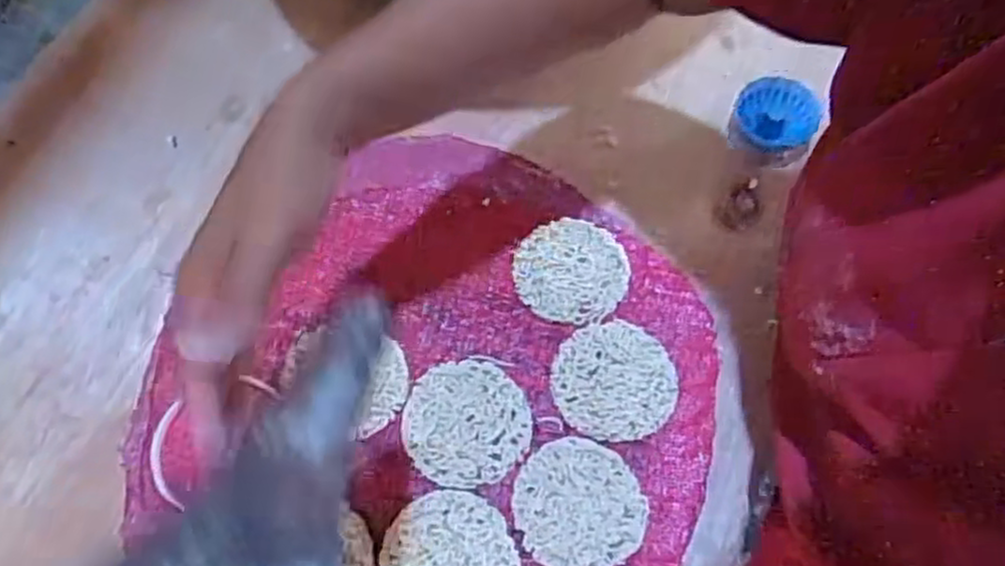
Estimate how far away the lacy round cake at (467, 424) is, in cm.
47.3
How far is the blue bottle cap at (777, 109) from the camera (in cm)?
56.3
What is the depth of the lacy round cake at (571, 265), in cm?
52.0
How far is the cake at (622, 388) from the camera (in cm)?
48.4
